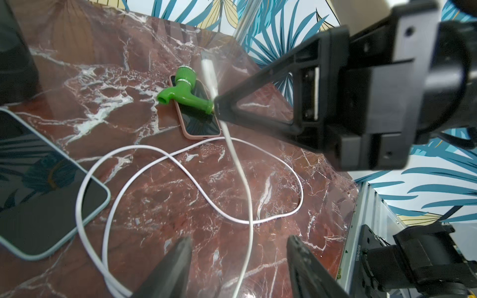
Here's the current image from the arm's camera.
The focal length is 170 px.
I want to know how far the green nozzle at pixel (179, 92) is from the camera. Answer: In this image, the depth of the green nozzle at pixel (179, 92) is roughly 30.4 cm.
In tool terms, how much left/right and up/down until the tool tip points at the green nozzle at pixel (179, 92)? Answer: Lining the jaws up with the green nozzle at pixel (179, 92) requires a translation of 10.6 cm to the left and 3.5 cm up.
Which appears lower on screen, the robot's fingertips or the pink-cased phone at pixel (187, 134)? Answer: In the image, the robot's fingertips appear lower than the pink-cased phone at pixel (187, 134).
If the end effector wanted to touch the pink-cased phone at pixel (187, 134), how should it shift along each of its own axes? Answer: Using the gripper's own axes, the move from the fingertips to the pink-cased phone at pixel (187, 134) is 8.7 cm to the left, 2.4 cm down and 20.7 cm forward.
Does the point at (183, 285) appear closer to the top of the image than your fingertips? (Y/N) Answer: N.
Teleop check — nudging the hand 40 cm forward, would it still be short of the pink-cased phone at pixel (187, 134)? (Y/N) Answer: N
